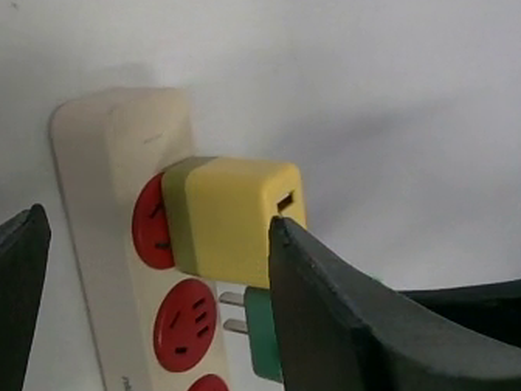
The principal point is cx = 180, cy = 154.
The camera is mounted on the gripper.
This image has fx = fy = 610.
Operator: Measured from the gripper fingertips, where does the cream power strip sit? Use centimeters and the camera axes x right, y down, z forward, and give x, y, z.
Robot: (-1.6, -2.3, 5.9)
